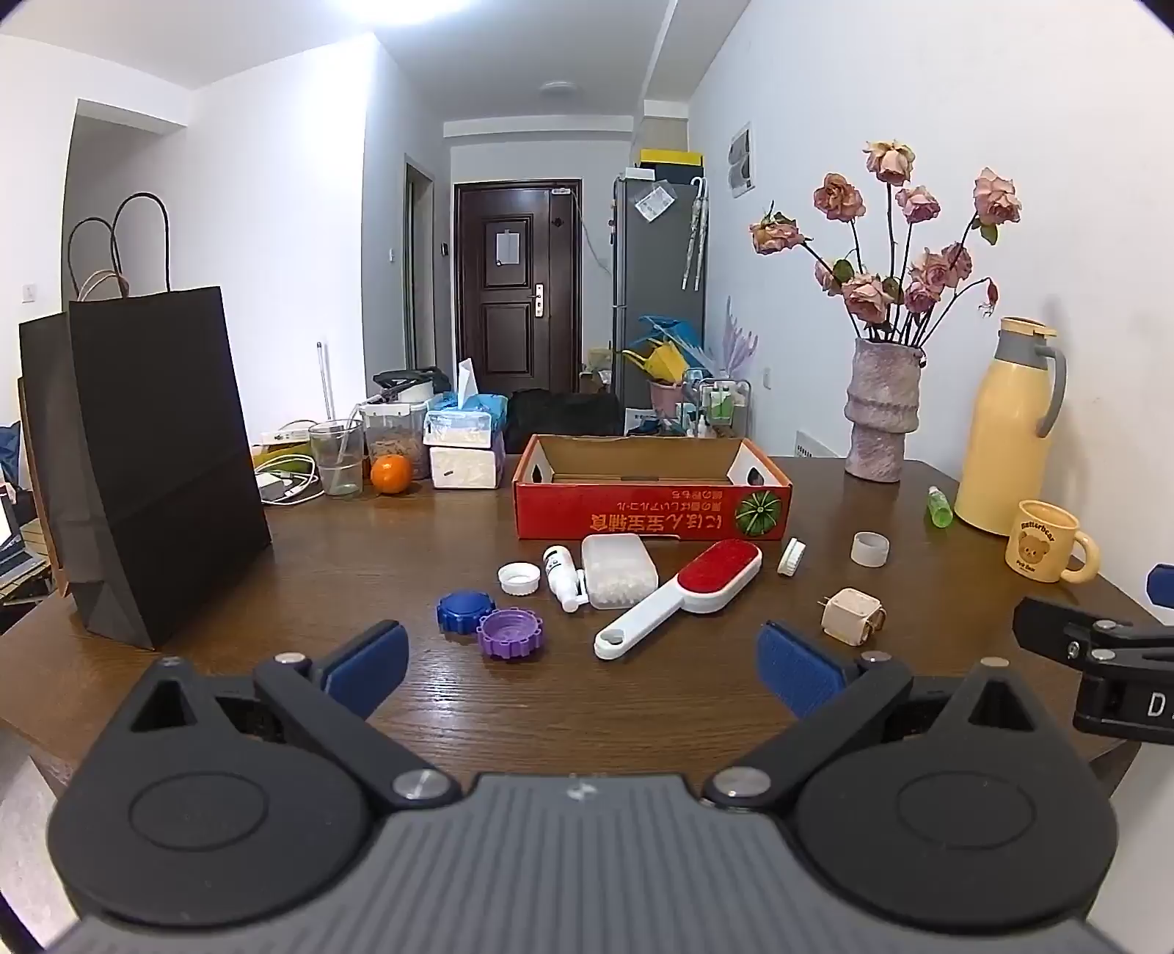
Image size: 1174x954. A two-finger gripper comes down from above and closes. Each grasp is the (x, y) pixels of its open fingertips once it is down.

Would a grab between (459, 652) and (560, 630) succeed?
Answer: Yes

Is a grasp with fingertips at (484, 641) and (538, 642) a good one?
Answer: No

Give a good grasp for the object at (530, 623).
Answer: [[468, 644], [554, 638]]

